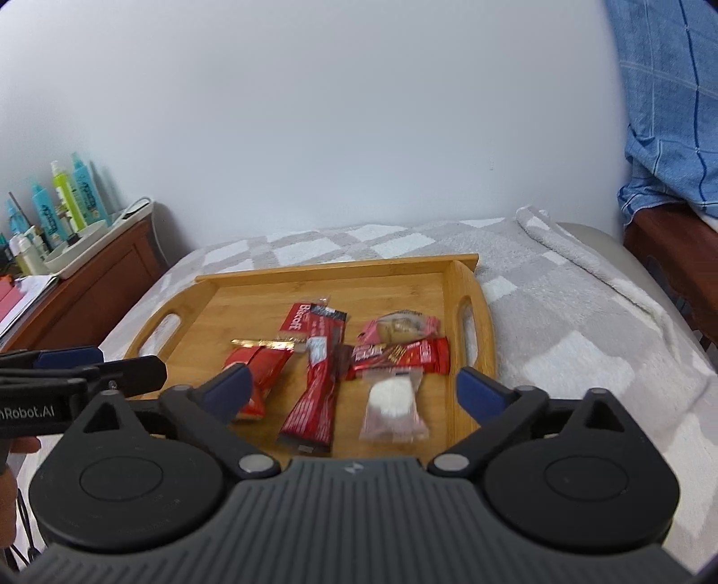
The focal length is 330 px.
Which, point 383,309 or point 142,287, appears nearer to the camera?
point 383,309

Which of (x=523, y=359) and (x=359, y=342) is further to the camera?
(x=359, y=342)

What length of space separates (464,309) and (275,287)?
23.0cm

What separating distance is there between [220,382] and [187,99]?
24.83 inches

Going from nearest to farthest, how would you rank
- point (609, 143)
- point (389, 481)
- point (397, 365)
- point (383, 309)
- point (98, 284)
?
point (389, 481) → point (397, 365) → point (383, 309) → point (609, 143) → point (98, 284)

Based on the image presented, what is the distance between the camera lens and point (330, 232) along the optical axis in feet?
1.937

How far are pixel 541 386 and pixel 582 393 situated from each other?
3.6cm

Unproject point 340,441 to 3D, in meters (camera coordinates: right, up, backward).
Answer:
(-0.010, -0.110, -0.217)

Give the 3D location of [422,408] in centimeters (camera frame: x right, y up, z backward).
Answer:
(4.9, -8.9, -22.9)

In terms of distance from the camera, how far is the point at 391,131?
19.78 inches

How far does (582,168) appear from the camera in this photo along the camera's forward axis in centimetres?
45.6

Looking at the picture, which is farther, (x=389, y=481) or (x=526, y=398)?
(x=526, y=398)

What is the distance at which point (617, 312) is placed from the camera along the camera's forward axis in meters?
0.271

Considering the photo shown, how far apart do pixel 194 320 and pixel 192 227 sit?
38.3cm

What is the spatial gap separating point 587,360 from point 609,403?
0.702 ft

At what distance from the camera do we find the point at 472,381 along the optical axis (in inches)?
4.53

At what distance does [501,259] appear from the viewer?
39.6 cm

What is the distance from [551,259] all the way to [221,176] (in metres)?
0.591

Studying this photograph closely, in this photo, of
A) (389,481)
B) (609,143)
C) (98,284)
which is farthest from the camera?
(98,284)

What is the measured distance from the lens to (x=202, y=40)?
1.440ft

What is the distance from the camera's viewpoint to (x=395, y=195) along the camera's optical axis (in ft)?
1.858

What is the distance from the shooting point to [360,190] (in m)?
0.573

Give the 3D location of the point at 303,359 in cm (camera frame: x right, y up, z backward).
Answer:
(-4.7, -6.7, -29.6)
